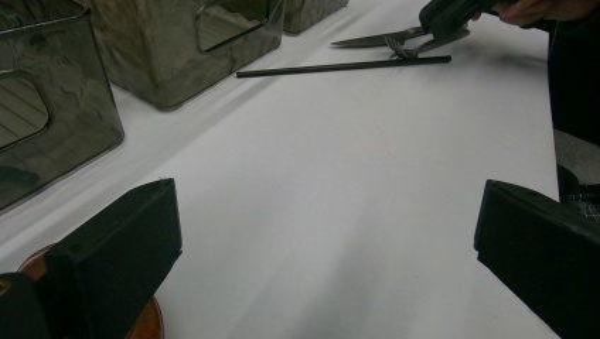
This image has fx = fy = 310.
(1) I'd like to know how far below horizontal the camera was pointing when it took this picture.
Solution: About 47°.
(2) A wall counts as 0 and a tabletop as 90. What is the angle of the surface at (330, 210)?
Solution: About 90°.
